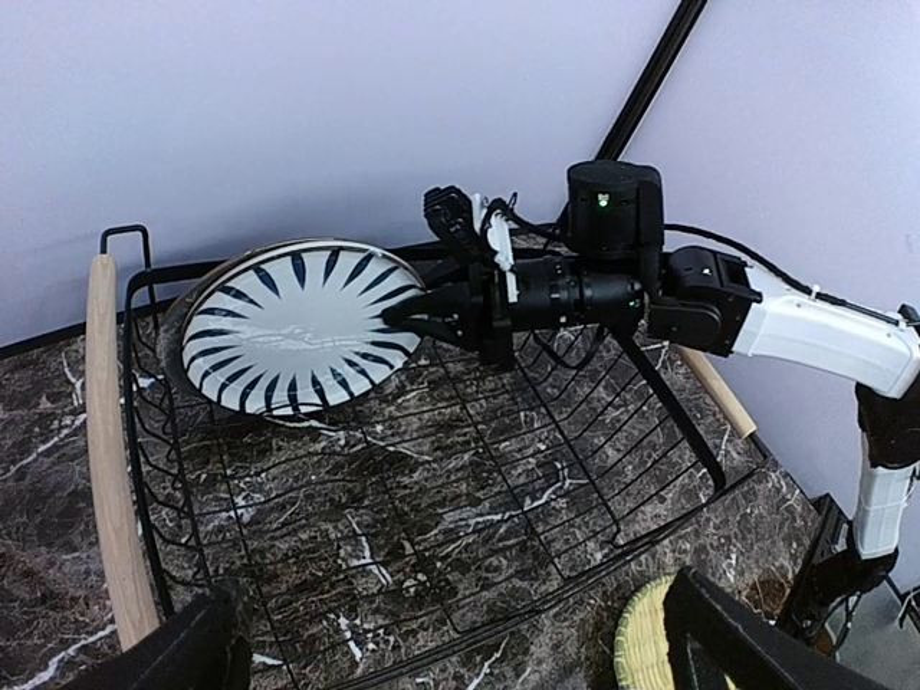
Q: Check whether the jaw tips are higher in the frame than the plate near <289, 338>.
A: No.
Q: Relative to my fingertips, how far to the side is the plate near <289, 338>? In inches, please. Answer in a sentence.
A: For the fingers to line up with the plate near <289, 338>, the hand should shift 5.1 inches left.
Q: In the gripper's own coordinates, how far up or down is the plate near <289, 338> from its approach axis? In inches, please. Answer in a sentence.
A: For the arm to point straight at the plate near <289, 338>, its up/down shift in gripper coordinates is 2.4 inches down.
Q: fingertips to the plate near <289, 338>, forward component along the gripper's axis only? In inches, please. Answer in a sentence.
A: Projected onto the approach axis, the distance from the fingertips to the plate near <289, 338> comes to 11.1 inches.
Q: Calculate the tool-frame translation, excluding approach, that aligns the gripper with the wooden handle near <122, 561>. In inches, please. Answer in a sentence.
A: The sideways and vertical offset from the gripper's axis to the wooden handle near <122, 561> is 5.3 inches left and 2.2 inches down.
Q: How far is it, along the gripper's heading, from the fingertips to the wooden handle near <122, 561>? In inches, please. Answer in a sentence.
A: The wooden handle near <122, 561> lies ahead of the gripper tips, along the gripper axis, by 1.8 inches.
